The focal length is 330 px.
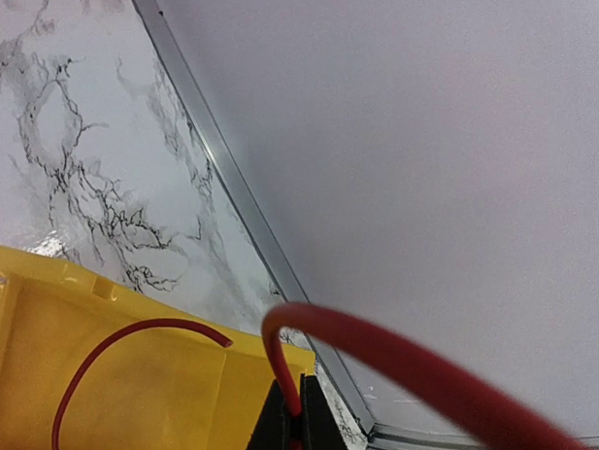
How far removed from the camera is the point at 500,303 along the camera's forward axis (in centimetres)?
21.1

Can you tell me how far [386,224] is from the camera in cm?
23.3

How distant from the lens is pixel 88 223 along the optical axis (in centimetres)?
17.2

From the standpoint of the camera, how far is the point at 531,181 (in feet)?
0.539

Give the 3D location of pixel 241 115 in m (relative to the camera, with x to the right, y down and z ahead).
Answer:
(-0.046, -0.087, 0.254)

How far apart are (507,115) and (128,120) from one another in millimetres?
237

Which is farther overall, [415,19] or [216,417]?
[216,417]

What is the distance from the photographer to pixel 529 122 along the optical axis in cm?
15.0

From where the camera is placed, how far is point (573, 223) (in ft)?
0.519

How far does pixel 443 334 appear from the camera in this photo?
0.830 ft

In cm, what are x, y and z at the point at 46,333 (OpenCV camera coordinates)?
(-13.7, 5.9, 13.9)

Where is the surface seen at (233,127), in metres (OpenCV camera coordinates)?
(-0.054, -0.080, 0.264)

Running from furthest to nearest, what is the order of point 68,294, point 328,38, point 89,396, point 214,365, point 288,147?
point 288,147
point 214,365
point 328,38
point 89,396
point 68,294

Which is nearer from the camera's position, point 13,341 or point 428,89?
point 13,341

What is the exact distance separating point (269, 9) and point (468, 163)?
165 millimetres

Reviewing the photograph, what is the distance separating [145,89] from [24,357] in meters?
0.192

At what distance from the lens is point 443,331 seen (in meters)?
0.251

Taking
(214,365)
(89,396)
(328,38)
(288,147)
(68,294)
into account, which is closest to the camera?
(68,294)

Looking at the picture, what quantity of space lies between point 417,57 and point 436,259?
136 mm

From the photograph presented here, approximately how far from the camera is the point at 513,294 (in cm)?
20.3

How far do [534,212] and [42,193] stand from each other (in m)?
0.291

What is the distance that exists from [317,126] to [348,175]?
40 mm
